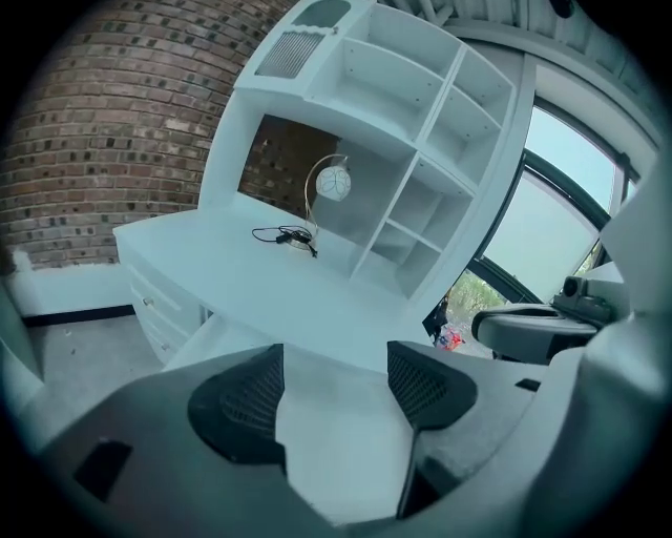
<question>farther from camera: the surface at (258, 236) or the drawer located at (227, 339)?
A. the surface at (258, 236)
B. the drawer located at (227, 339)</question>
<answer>A</answer>
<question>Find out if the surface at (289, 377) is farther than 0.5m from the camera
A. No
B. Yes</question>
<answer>A</answer>
